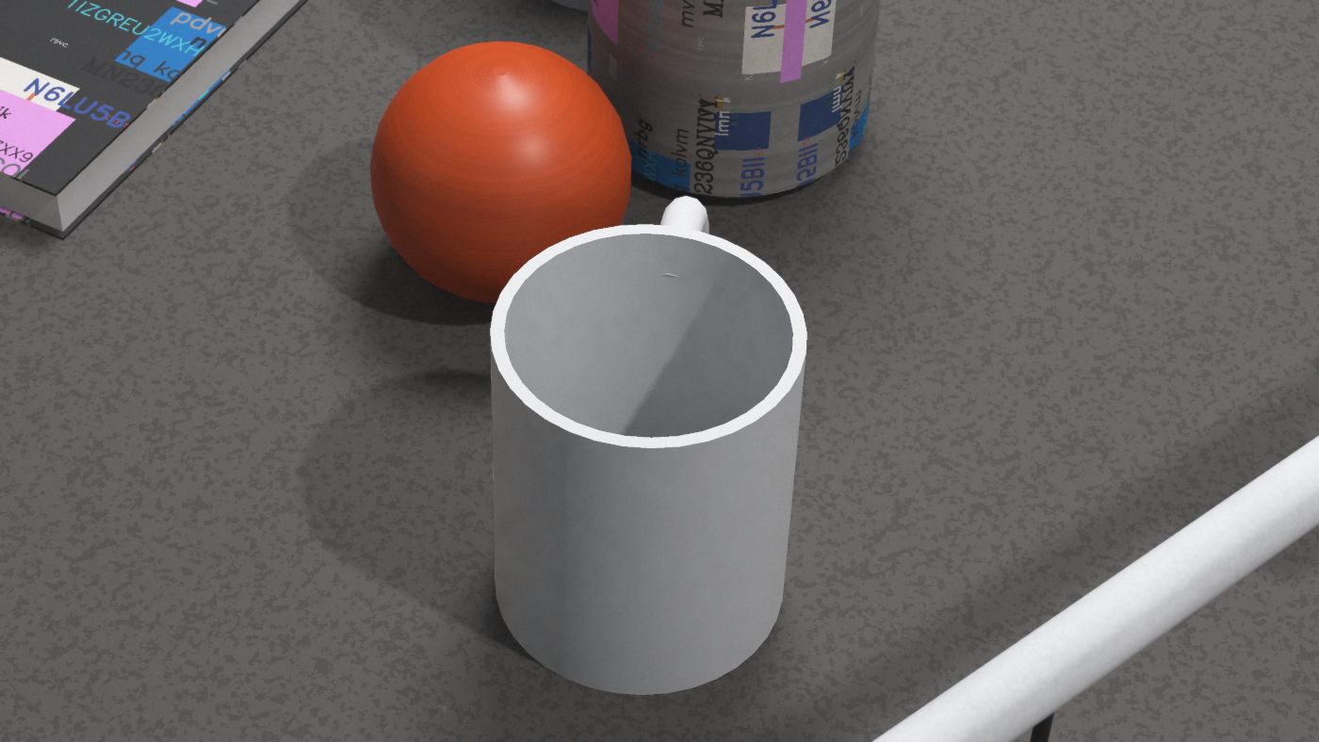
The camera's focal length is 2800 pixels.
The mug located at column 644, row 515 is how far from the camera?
59.8 cm.
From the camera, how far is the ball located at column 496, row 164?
68.3 cm.
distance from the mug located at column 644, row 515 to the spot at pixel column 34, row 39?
27.4 cm.
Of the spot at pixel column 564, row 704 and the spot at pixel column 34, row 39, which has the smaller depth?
The spot at pixel column 564, row 704.
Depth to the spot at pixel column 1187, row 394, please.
71.5 cm.
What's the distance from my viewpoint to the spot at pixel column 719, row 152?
74.2 cm.
